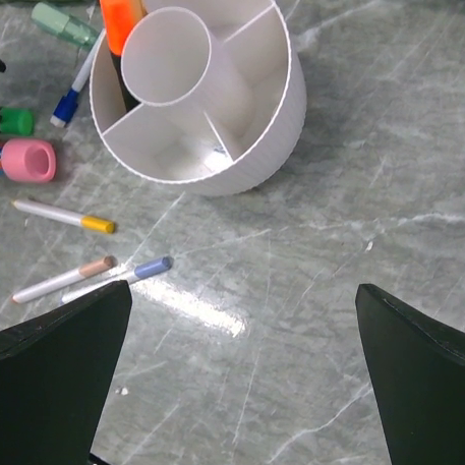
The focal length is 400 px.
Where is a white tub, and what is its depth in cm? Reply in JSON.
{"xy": [267, 153], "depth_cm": 27.1}
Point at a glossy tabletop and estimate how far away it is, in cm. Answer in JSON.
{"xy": [451, 202], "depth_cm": 30.4}
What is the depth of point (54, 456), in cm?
9.6
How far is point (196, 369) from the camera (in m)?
0.358
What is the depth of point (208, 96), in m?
0.250
